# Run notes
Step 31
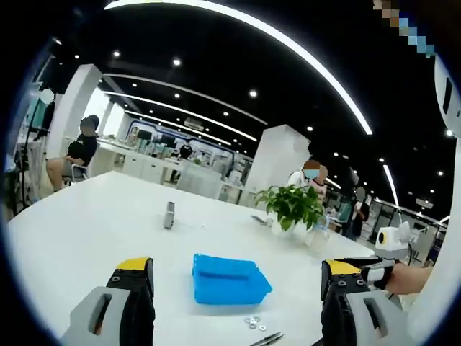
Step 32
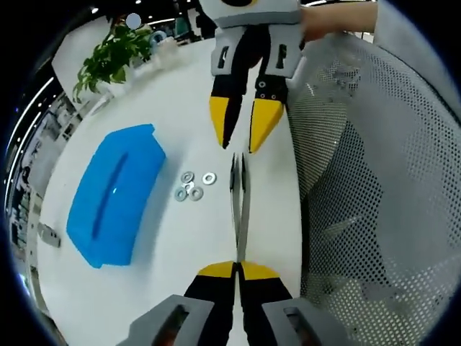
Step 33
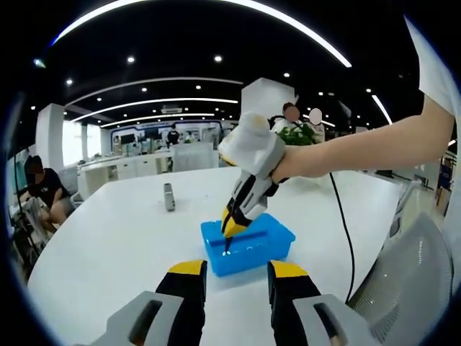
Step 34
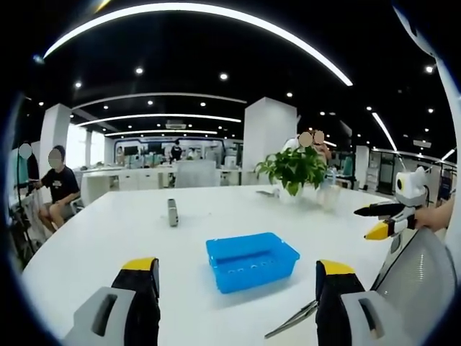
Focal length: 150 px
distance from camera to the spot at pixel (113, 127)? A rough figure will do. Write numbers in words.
Four thousand nine millimetres.

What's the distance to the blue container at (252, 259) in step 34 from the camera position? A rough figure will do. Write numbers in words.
Three hundred thirty-two millimetres.

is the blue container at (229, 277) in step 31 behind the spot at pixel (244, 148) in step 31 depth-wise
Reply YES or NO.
NO.

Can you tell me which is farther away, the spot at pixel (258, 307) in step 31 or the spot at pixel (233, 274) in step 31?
The spot at pixel (233, 274) in step 31.

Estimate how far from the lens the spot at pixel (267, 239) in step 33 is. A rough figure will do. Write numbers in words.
Three hundred forty-eight millimetres.

